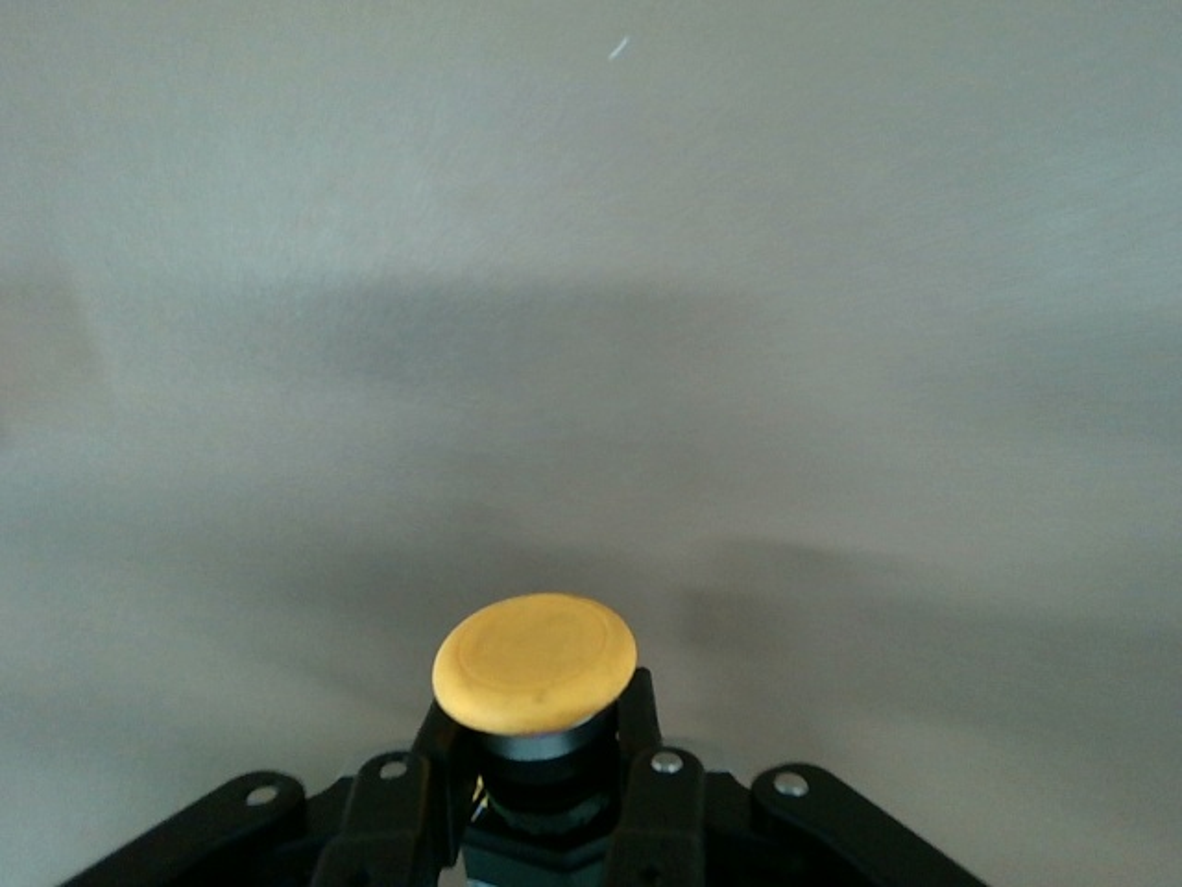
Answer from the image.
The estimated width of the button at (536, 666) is 3.8 cm.
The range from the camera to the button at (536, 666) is 13.1 cm.
